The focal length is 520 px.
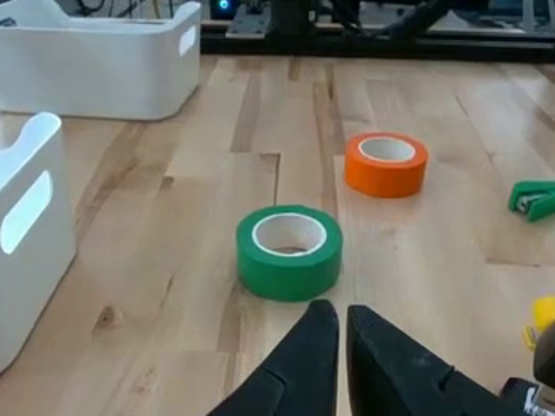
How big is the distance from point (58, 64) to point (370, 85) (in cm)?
32.0

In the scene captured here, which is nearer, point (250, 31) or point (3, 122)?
point (3, 122)

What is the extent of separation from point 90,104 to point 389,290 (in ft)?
1.115

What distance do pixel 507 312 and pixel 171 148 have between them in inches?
11.65

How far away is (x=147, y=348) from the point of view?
254 millimetres

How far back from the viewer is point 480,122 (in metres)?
0.505

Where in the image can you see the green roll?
(290,250)

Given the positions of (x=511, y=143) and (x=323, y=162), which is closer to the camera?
(x=323, y=162)

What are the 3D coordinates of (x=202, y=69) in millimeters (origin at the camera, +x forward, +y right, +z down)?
(625, -88, -163)

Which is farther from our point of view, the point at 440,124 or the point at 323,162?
the point at 440,124

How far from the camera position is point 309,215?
313mm

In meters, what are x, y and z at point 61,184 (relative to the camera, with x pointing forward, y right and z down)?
(0.287, -0.118, -0.012)

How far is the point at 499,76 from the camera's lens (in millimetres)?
626

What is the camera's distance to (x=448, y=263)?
31.5 centimetres

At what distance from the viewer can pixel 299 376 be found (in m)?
0.072

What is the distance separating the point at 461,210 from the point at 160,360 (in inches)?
9.20

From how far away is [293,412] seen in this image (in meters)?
0.062

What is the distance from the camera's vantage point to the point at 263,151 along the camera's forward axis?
0.444 meters
